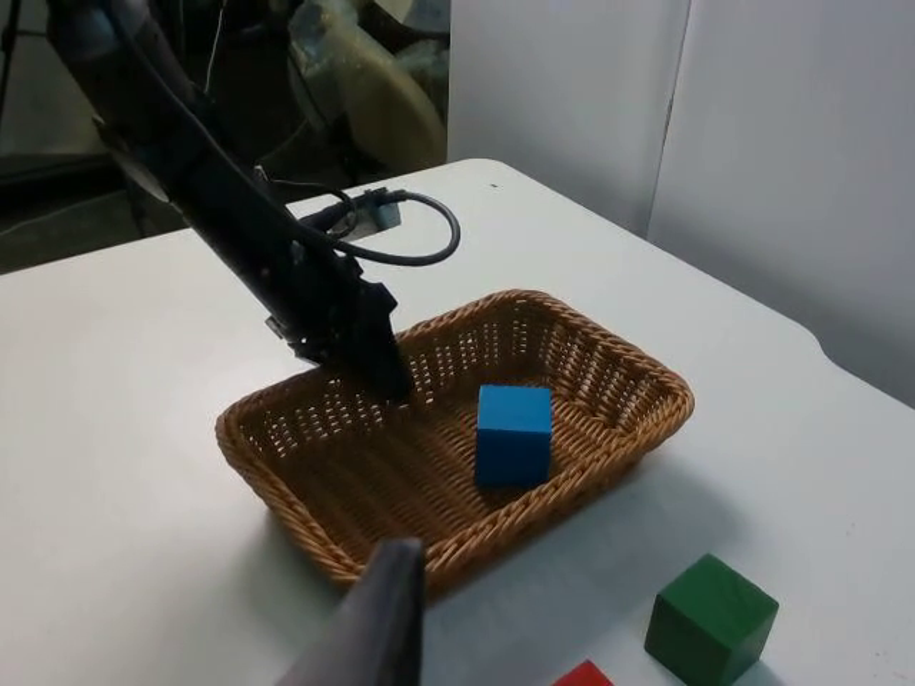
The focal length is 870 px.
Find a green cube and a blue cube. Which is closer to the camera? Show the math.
Green cube: pixel (711, 619), depth ≈ 47.9 cm
Blue cube: pixel (513, 433), depth ≈ 58.3 cm
Depths: 47.9 < 58.3
Answer: green cube
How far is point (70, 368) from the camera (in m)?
0.722
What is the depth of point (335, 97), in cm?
197.9
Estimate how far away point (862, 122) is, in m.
0.769
